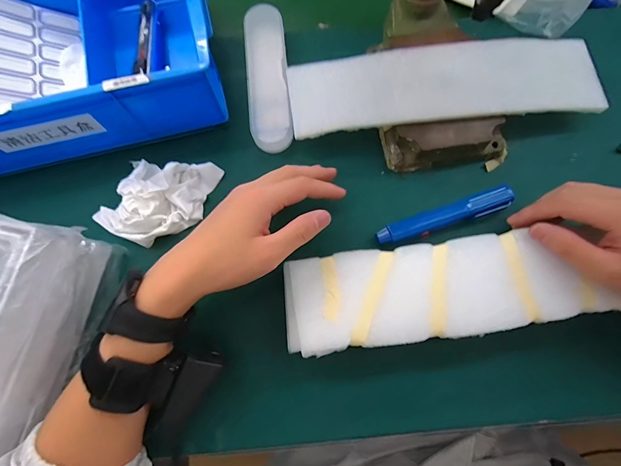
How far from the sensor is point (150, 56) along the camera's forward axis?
0.357 metres

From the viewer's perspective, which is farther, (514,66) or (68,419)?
(514,66)

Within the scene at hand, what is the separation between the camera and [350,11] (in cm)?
60.8

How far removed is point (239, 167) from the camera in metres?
0.358

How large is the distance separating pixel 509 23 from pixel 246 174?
0.363 m

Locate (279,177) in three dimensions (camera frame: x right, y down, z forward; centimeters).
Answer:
(-2.6, -4.7, 27.6)

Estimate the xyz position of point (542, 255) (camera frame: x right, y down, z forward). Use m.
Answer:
(0.205, 0.020, 0.287)

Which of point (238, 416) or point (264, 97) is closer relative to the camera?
point (238, 416)

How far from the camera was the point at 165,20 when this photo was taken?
15.26 inches

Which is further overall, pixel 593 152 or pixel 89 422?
pixel 593 152

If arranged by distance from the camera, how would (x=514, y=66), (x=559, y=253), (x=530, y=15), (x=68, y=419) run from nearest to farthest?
(x=68, y=419)
(x=559, y=253)
(x=514, y=66)
(x=530, y=15)

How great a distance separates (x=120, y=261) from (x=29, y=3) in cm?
30.9

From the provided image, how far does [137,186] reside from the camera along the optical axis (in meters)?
0.321

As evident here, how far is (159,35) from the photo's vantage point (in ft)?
1.229

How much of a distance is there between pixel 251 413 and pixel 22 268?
0.218 m

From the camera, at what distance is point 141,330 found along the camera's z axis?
231 millimetres

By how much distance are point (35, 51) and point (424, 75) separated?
41.4cm

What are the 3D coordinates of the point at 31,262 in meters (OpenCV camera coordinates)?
(-0.213, 0.023, 0.252)

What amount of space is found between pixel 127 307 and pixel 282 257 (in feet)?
0.370

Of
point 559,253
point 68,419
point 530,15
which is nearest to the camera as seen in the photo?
point 68,419

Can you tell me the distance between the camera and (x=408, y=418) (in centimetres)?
30.6

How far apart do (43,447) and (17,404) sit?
49 millimetres

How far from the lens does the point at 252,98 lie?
14.09 inches
